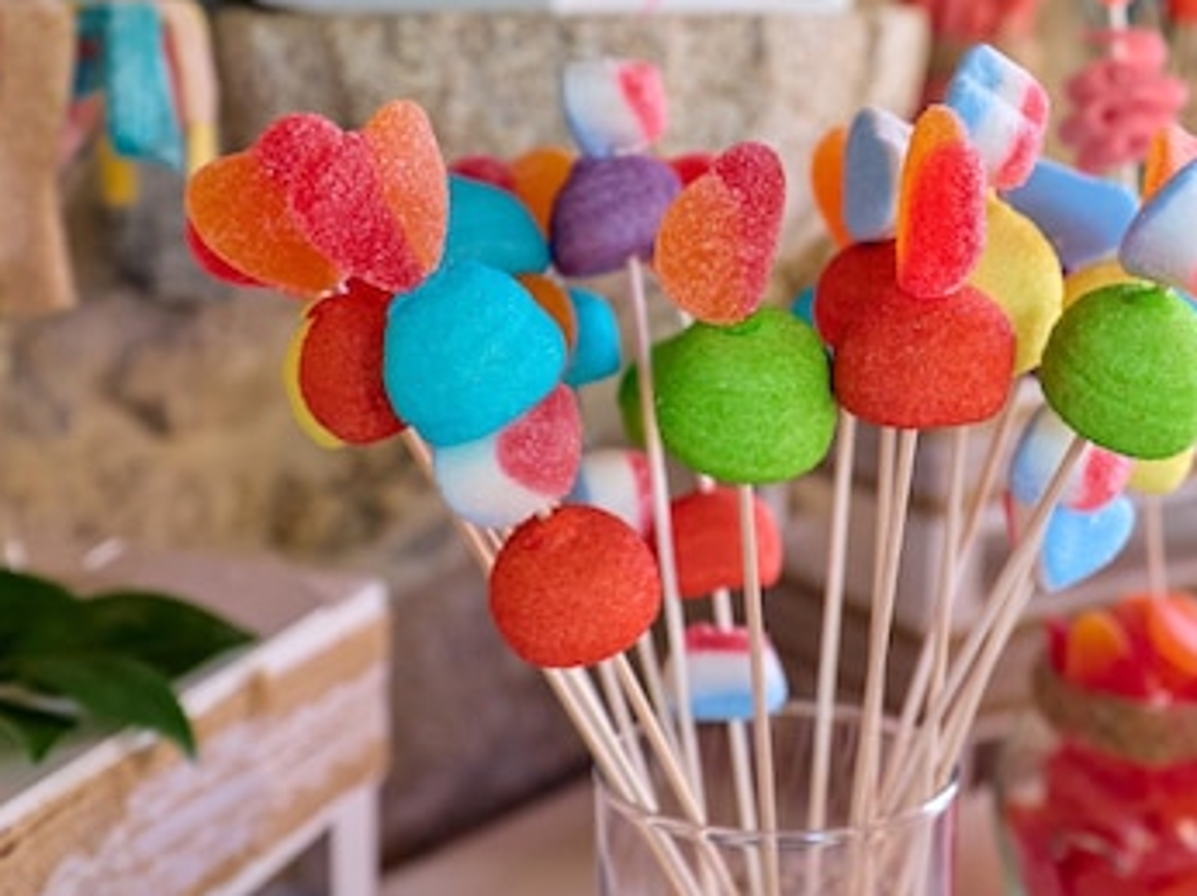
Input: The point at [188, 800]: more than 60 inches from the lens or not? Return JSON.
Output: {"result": false}
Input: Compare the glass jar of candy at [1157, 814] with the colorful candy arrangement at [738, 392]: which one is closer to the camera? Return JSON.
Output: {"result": "colorful candy arrangement"}
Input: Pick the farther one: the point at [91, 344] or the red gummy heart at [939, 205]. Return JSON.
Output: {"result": "point at [91, 344]"}
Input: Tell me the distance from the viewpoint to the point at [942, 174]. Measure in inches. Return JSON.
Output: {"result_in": 22}
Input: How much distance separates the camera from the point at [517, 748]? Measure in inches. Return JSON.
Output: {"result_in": 40}
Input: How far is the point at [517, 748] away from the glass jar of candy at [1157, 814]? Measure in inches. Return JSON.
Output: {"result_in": 13}
